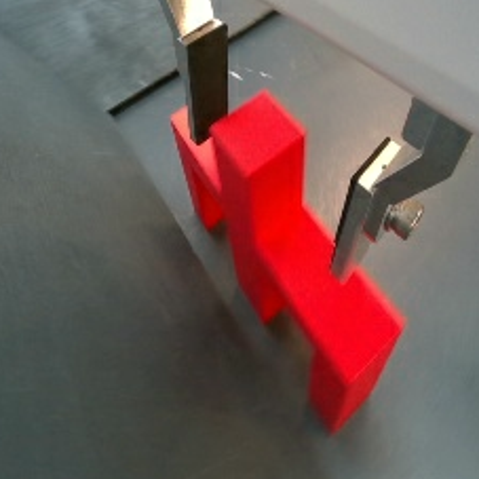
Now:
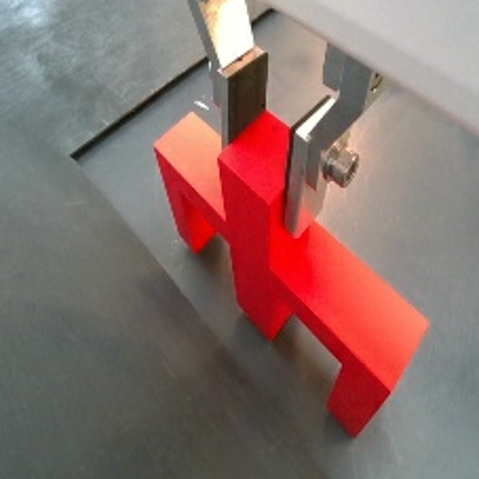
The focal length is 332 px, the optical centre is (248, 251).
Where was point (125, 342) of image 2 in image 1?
[128, 282]
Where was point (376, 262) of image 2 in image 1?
[392, 252]
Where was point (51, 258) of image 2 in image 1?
[72, 196]
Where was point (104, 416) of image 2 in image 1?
[95, 339]
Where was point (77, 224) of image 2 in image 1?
[102, 172]
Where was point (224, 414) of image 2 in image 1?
[214, 367]
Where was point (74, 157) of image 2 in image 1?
[112, 113]
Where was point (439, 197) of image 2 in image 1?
[472, 195]
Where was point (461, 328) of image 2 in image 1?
[475, 332]
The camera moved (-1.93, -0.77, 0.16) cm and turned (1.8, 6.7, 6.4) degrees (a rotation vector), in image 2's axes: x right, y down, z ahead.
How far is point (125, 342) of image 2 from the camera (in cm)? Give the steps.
Same point in image 1: (128, 282)
Lens distortion: small, but non-square pixels can throw off triangulation
Depth ~ 15.6 cm
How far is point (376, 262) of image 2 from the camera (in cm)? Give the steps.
Same point in image 1: (392, 252)
Lens distortion: small
With the camera's turn undone = (392, 252) rotated by (-1.8, -6.7, -6.4) degrees = (348, 249)
Shift in x = 348 - 376 = -28 px
Pixels from centre = 348 - 248 = 100 px
Depth = (focal length * move right - pixels from centre * move ahead) / shift = (332 * (-1.93) - 100 * 0.16) / (-28) = (-640.76 - 16) / (-28) = -656.76 / (-28) = 23.5 cm
